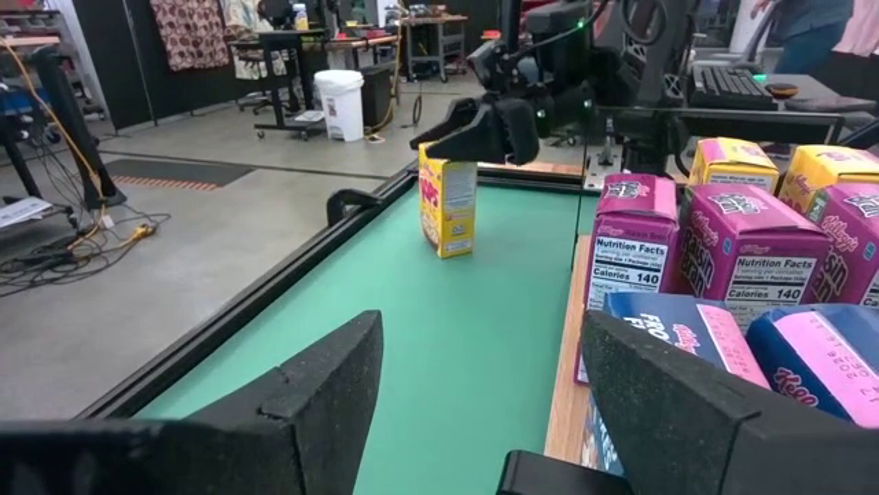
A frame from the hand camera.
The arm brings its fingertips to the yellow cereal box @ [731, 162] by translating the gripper 0.17 meters right, 0.01 meters up and 0.19 meters forward.
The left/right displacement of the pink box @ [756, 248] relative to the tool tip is 0.14 meters right.
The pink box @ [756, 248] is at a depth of 0.21 meters.
